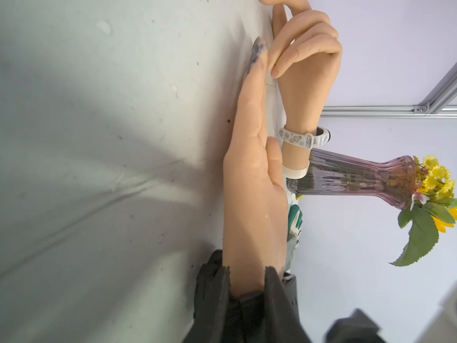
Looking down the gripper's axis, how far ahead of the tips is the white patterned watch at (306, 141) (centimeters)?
About 17.4 cm along the axis.
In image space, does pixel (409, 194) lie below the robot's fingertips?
No.
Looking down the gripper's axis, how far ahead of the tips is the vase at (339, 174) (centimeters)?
About 28.6 cm along the axis.
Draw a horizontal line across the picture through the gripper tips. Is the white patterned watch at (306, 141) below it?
No.
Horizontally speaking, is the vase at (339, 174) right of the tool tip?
yes
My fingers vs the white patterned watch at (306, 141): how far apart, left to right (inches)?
Should be 3.0 in to the right.
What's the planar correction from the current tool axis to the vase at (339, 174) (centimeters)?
Move 18.8 cm to the right and 10.0 cm down.
